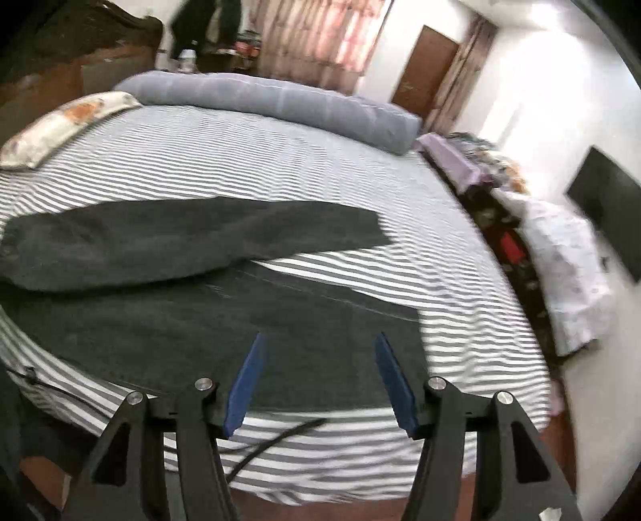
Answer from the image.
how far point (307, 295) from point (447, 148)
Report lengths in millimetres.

2543

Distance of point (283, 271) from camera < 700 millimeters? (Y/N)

Y.

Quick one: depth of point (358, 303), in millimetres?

355

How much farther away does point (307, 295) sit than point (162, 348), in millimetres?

113

